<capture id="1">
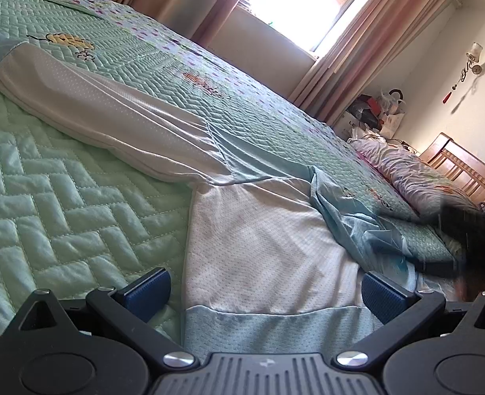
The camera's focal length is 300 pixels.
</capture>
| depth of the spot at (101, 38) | 18.1 inches |
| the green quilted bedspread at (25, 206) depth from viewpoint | 4.8 inches |
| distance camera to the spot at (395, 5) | 75.7 inches |
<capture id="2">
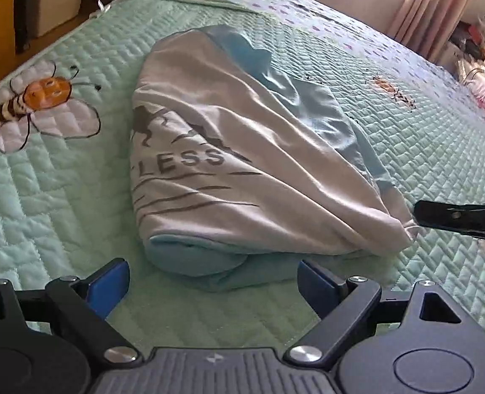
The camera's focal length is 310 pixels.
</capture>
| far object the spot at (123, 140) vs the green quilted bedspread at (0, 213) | The spot at (123, 140) |
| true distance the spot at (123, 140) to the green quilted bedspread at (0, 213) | 4.2 inches |
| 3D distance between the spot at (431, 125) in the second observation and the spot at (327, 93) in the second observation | 13.7 inches |
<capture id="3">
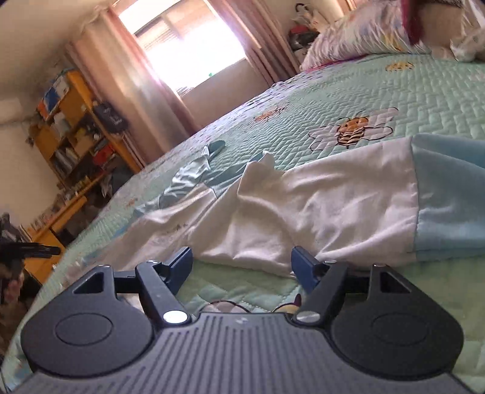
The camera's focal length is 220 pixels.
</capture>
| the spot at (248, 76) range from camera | 86.7 inches |
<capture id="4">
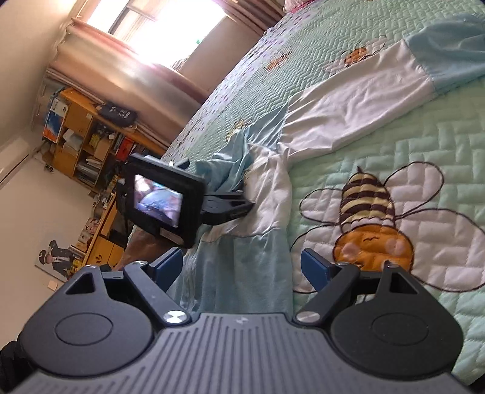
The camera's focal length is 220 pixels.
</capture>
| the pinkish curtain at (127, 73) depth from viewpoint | 75.9 inches |
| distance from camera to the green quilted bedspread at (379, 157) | 7.2 inches |
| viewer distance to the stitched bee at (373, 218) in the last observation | 6.3 inches |
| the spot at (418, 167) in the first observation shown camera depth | 53.7 inches |
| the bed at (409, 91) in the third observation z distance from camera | 10.4 inches |
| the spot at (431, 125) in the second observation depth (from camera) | 21.0 inches |
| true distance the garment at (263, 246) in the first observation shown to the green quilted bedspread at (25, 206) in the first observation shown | 6.3 inches |
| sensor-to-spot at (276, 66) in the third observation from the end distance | 16.3 inches |
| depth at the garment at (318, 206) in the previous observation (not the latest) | 7.0 inches |
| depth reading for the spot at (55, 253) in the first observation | 4.5 inches |
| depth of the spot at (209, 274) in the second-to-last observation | 7.5 inches |
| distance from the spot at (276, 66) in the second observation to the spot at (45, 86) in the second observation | 11.9 inches |
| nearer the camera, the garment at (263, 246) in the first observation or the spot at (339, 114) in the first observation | The garment at (263, 246) in the first observation |
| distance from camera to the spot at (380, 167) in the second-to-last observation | 6.2 inches |
